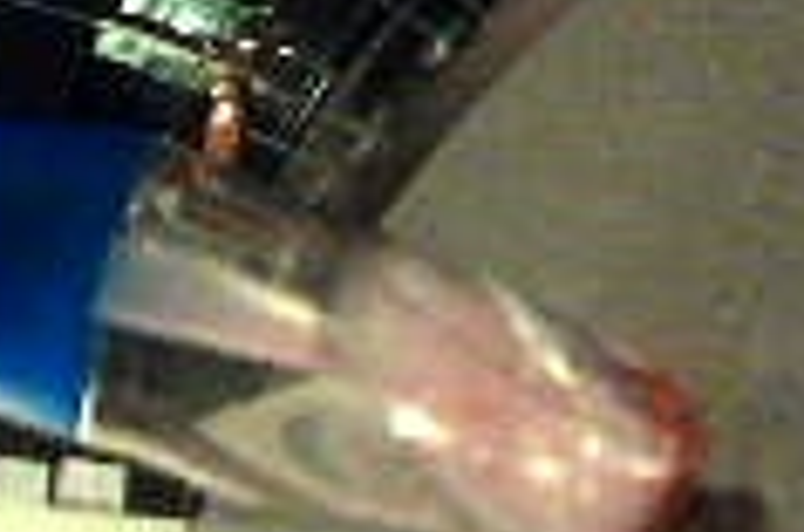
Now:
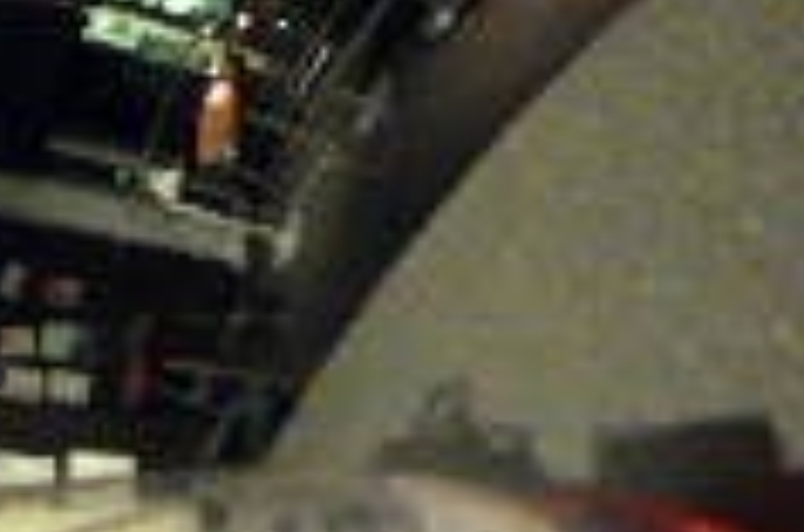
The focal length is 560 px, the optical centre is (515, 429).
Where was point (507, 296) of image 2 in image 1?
[459, 236]
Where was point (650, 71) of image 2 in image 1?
[563, 73]
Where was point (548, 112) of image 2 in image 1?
[494, 107]
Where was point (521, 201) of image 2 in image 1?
[472, 170]
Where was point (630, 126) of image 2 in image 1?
[547, 111]
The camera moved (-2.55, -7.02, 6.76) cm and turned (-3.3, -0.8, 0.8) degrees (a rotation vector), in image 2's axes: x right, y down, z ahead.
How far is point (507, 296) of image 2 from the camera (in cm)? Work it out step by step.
Same point in image 1: (459, 236)
Lens distortion: too large to triangulate
Depth ≈ 22.9 cm
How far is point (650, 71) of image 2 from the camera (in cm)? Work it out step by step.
Same point in image 1: (563, 73)
Lens distortion: too large to triangulate
Depth ≈ 18.6 cm
